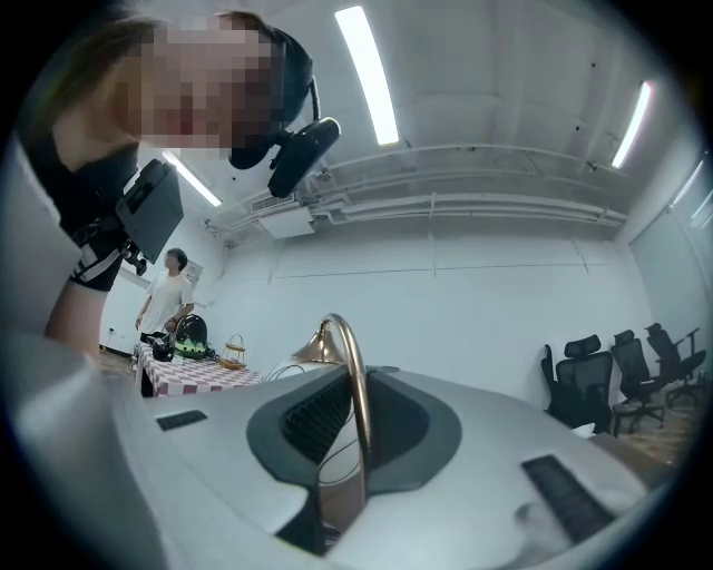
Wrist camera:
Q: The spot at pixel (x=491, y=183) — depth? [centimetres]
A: About 196 centimetres
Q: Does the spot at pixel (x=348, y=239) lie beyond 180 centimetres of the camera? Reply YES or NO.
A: YES
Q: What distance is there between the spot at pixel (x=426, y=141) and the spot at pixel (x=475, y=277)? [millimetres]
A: About 1859 millimetres
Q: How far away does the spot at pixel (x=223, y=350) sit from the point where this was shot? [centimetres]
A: About 234 centimetres
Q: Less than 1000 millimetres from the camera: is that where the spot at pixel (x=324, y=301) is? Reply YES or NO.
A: NO
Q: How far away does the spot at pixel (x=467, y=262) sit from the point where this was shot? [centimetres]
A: About 183 centimetres
